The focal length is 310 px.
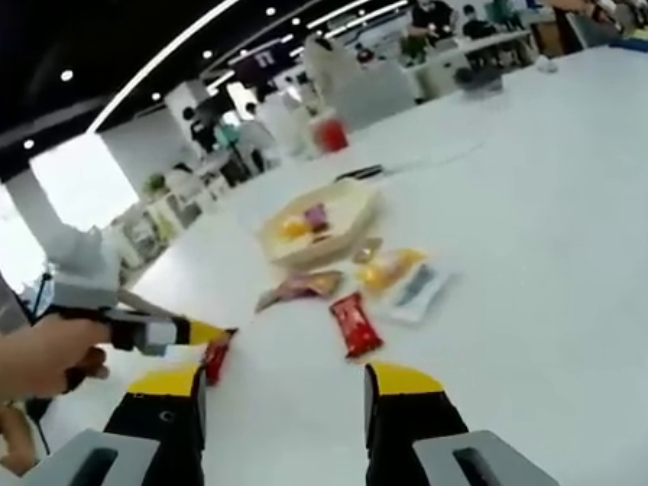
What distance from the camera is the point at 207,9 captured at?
3.008 meters

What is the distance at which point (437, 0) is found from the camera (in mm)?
2780

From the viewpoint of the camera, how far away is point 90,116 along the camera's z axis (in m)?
3.916

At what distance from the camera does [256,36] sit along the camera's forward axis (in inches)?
176.65

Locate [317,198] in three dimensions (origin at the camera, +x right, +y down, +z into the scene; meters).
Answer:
(-0.011, -0.081, 0.559)

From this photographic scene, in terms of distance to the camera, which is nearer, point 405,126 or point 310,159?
point 405,126

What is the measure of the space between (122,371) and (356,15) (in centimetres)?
623.5

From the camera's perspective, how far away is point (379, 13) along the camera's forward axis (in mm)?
4558

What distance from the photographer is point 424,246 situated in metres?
0.338

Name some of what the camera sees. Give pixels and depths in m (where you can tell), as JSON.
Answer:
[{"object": "container", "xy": [342, 219]}, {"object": "red packet", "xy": [216, 357], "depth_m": 0.320}]

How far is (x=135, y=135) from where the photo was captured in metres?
4.596

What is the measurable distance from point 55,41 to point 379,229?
3.630 meters

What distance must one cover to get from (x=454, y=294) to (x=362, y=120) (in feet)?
4.887

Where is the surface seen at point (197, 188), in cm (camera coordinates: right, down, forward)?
(-150.7, -64.4, 340.9)

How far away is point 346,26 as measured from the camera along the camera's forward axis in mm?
4668

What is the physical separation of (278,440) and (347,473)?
0.227ft

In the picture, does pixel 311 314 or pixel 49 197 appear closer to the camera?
pixel 311 314

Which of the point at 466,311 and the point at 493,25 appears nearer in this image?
the point at 466,311
